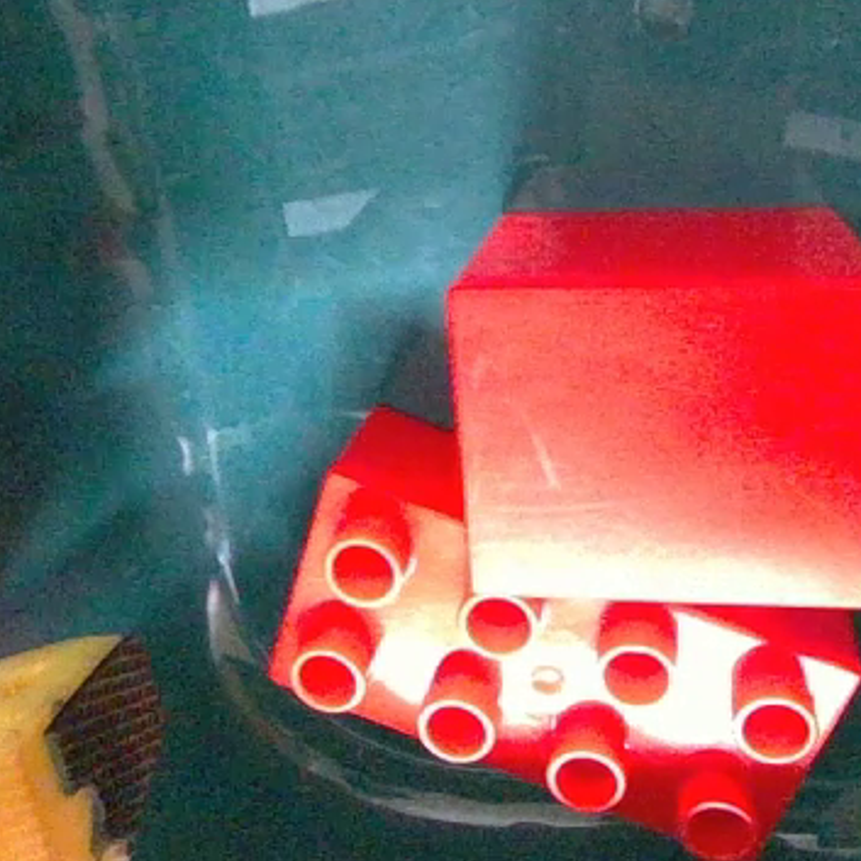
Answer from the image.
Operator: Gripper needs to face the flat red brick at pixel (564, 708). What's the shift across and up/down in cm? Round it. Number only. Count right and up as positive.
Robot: 0, -1
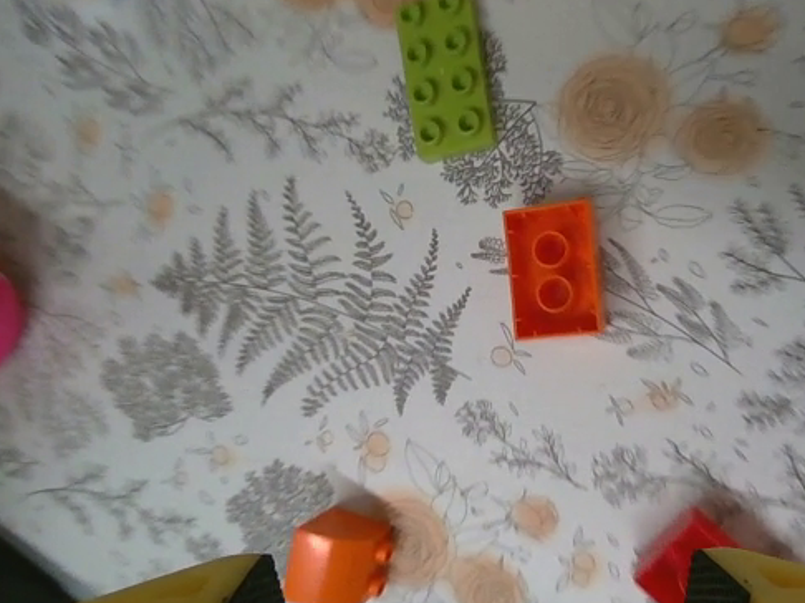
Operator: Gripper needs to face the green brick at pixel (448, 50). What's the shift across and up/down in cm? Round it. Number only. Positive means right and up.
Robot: -1, 7
